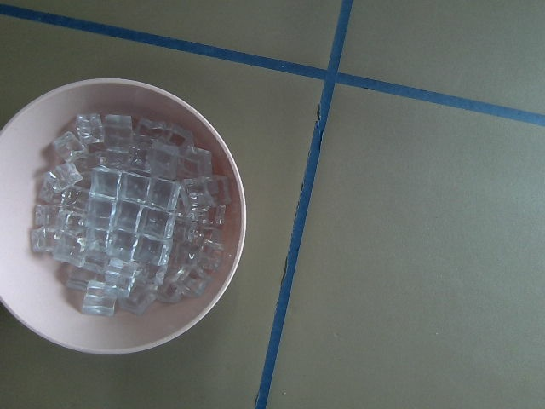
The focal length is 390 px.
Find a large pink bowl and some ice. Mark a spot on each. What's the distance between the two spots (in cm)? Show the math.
Large pink bowl: at (35, 294), depth ≈ 31.8 cm
Ice: at (69, 148), depth ≈ 33.2 cm
Offset across the image ≈ 12.1 cm
Depth offset = 33.2 − 31.8 = 1.4 cm
Total distance = √(offset across the image² + depth offset²) = √(12.1² + 1.4²) = 12.2 cm
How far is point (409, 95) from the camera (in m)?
0.378
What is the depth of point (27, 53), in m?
0.382
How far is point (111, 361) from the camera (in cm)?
38.3
